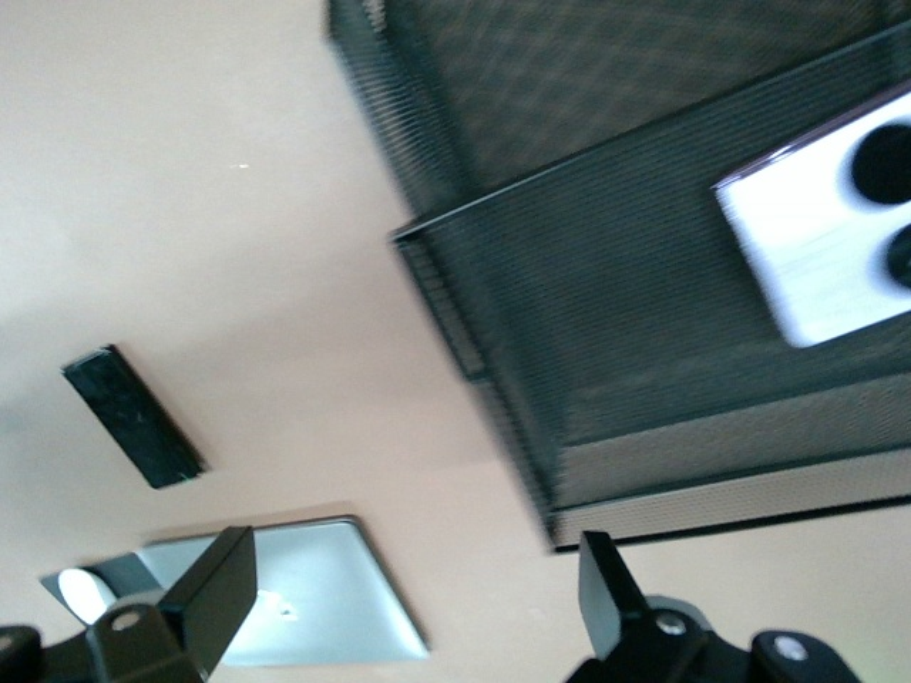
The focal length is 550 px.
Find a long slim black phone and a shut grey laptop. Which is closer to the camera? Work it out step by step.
Long slim black phone: at (131, 417), depth ≈ 55.1 cm
Shut grey laptop: at (306, 598), depth ≈ 62.6 cm
Compare the depths: 55.1 < 62.6
Closer: long slim black phone
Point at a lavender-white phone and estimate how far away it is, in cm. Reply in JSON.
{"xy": [831, 235], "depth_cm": 21.1}
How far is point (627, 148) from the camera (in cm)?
22.1
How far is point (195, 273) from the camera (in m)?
0.461
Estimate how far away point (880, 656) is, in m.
0.495
